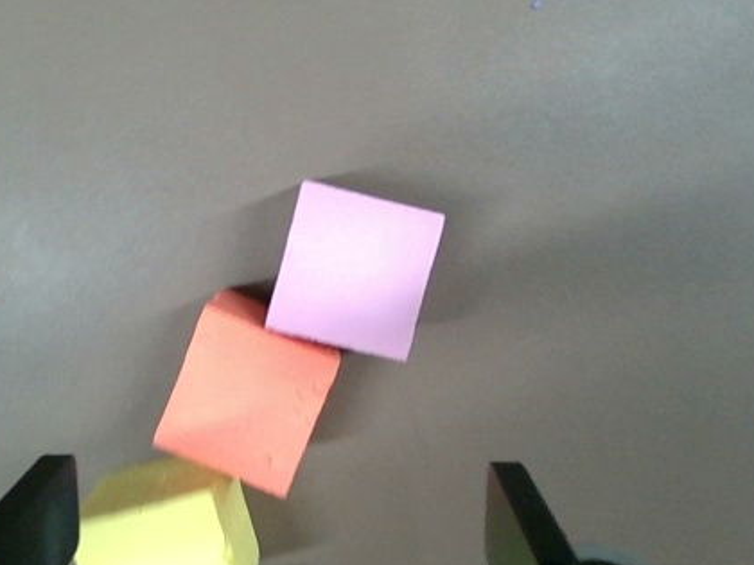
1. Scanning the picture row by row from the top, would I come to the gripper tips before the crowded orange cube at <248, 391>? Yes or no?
no
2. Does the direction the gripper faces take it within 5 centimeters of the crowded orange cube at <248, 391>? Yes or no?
yes
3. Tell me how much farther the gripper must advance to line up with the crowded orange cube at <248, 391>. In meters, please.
roughly 0.120 meters
